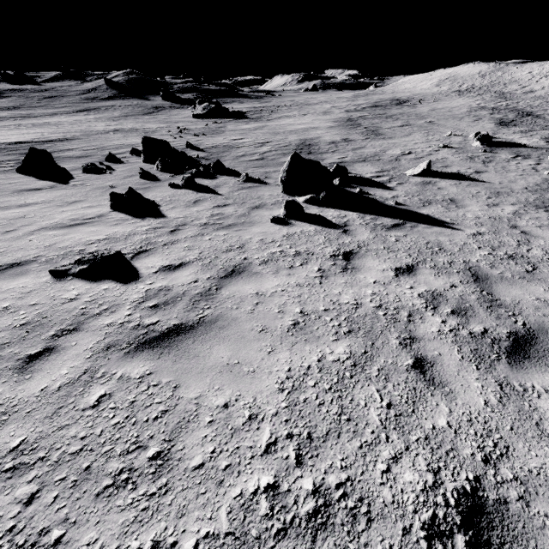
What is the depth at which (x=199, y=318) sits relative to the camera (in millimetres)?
3580

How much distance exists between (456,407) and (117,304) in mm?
4195

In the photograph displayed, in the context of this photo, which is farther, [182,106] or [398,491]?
[182,106]

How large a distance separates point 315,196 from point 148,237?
500cm

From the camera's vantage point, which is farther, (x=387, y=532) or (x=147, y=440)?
(x=147, y=440)

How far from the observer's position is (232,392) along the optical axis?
2586mm

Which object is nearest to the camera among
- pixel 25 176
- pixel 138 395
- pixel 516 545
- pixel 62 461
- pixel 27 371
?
pixel 516 545

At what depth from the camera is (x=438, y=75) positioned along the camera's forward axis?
7725cm

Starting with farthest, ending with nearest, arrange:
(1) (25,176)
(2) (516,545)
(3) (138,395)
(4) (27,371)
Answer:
(1) (25,176) → (4) (27,371) → (3) (138,395) → (2) (516,545)

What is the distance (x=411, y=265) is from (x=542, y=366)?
2.41 metres

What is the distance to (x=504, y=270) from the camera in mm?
4809

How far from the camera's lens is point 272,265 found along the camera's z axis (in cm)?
498

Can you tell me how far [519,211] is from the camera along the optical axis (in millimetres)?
7707

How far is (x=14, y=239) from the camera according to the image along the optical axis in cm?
625

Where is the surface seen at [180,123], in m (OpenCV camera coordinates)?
(-12.25, -19.64, 35.81)

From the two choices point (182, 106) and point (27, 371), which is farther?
point (182, 106)

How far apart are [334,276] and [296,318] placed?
4.46 feet

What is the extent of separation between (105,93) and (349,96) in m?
63.5

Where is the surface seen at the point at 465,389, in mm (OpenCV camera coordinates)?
(1829, 1098, 2631)

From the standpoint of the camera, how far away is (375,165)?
1365 cm

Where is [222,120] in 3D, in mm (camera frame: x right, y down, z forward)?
(-7391, -21929, 39094)

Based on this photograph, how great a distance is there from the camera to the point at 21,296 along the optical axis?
4.09 m

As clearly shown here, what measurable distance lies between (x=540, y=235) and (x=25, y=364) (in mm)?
9442
